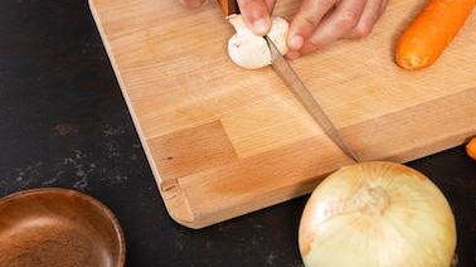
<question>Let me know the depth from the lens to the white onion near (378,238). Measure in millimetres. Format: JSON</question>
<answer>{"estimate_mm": 716}</answer>
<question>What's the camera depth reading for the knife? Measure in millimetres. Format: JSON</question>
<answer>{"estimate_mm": 887}</answer>
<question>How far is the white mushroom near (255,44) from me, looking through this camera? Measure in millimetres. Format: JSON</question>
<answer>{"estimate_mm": 886}</answer>
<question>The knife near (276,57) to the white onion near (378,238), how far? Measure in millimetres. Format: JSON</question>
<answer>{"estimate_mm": 203}</answer>
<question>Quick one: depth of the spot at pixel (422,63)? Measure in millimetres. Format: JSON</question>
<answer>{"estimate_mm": 889}</answer>
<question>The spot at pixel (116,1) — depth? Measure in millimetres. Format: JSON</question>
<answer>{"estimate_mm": 959}</answer>
